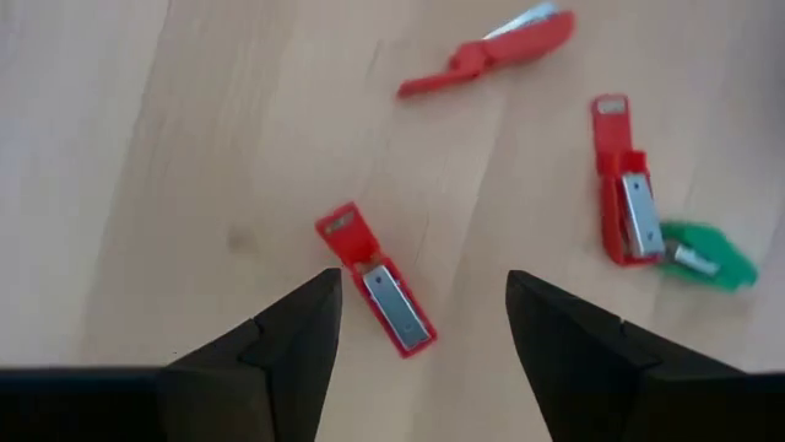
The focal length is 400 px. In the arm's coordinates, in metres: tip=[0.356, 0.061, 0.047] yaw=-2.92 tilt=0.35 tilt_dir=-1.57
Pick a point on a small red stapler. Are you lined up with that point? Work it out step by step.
Small red stapler: at (382, 285)
Going straight down, the gripper lands at: (405, 262)
Gap right in the picture ≈ -0.010 m
Gap up in the picture ≈ -0.007 m
Picture right, in the arm's axes = (cos(yaw), sin(yaw)) = (cos(-2.92), sin(-2.92)) = (-0.976, -0.220)
Picture up, in the arm's axes = (-sin(yaw), cos(yaw)) = (0.220, -0.976)
Move = gap right × picture right + gap up × picture up = -0.010 × (-0.976, -0.220) + (-0.007) × (0.220, -0.976) = (0.008, 0.009) m
Target = tip + move = (0.356, 0.061) + (0.008, 0.009) = (0.364, 0.070) m
Distance to move = √(0.008² + 0.009²) = 0.012 m
Lined up (within 0.02 m)? 0.012 < 0.02, so yes
